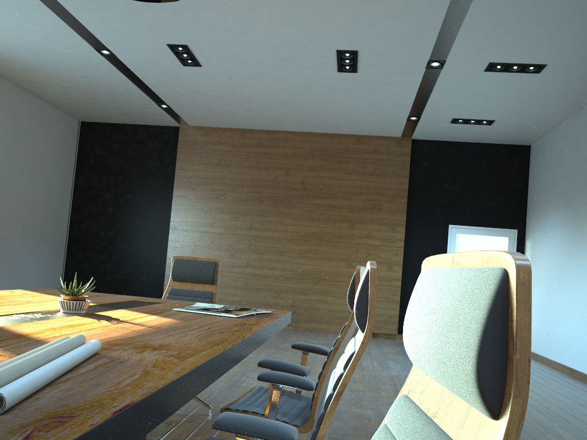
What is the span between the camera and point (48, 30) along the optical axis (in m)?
6.13

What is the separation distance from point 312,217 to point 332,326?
204cm

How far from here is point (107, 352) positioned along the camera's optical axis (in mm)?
1440

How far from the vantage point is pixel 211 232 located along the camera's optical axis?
9.65 m

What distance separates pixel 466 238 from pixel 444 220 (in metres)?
0.51

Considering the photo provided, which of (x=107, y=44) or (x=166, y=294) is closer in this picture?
(x=166, y=294)

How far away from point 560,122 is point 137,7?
249 inches

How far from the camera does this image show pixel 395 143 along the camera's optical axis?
30.7 ft

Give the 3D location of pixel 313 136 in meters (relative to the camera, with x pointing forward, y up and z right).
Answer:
(9.55, 2.02, 0.37)

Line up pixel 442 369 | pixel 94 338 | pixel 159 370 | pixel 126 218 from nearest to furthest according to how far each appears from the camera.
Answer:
pixel 442 369, pixel 159 370, pixel 94 338, pixel 126 218

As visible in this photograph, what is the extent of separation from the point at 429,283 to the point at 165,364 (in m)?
0.78

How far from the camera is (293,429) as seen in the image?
131 centimetres

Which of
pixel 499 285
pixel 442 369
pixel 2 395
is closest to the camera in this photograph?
pixel 499 285

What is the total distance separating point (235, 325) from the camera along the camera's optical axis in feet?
7.83

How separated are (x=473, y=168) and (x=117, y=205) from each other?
22.4 ft

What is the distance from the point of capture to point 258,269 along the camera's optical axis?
9.50 metres

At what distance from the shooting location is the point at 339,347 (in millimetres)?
2218

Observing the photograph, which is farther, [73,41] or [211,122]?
[211,122]

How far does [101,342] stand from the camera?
1.60 m

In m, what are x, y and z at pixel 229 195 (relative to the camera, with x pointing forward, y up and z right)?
(9.65, 0.91, -1.22)

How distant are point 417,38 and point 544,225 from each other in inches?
170

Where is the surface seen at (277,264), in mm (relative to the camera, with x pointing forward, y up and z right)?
(9464, -401, -294)

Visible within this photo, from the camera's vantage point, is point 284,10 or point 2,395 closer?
point 2,395
